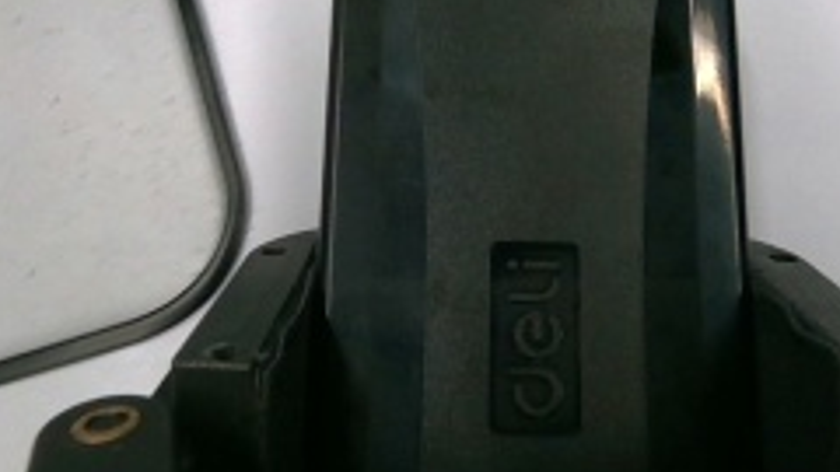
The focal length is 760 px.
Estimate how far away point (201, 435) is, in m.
0.06
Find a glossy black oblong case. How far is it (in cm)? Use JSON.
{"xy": [530, 449], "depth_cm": 7.3}
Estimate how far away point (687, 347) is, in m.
0.07
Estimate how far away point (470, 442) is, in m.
0.07
